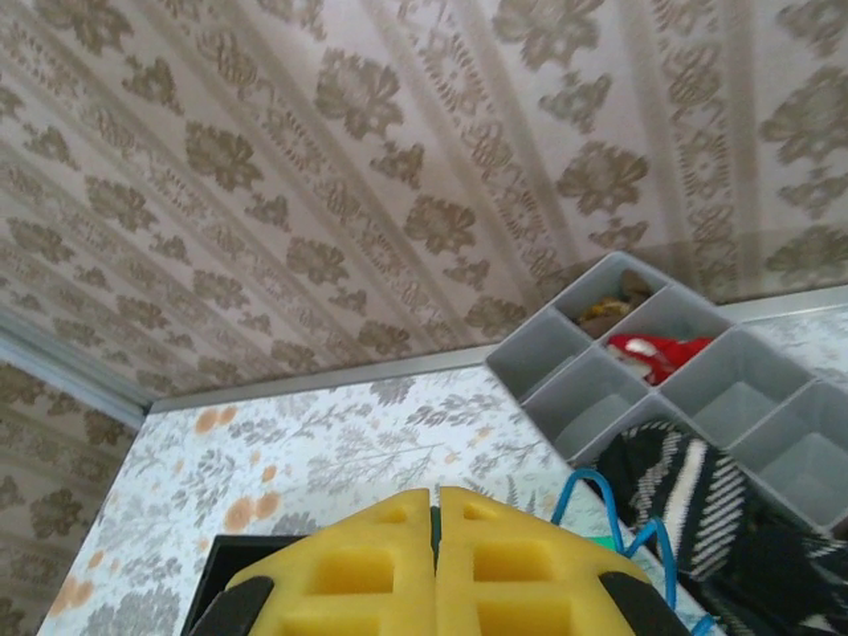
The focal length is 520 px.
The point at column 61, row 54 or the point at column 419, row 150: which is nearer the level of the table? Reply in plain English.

The one that's lower is the point at column 419, row 150.

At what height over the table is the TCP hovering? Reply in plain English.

The fingertips are 34.3 cm off the table.

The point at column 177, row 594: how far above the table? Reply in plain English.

Measured up from the table, the point at column 177, row 594 is at 0.0 cm.

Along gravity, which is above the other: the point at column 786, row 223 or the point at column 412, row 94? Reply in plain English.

The one that's higher is the point at column 412, row 94.

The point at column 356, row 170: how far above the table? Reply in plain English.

The point at column 356, row 170 is 23.9 cm above the table.

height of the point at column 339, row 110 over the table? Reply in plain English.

Relative to the table, the height of the point at column 339, row 110 is 29.0 cm.

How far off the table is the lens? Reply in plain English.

The lens's height over the table is 42.6 cm.

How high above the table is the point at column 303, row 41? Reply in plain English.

The point at column 303, row 41 is 34.2 cm above the table.

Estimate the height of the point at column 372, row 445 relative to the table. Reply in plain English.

Relative to the table, the height of the point at column 372, row 445 is 0.0 cm.

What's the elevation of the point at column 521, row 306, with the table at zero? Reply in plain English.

Relative to the table, the height of the point at column 521, row 306 is 3.3 cm.

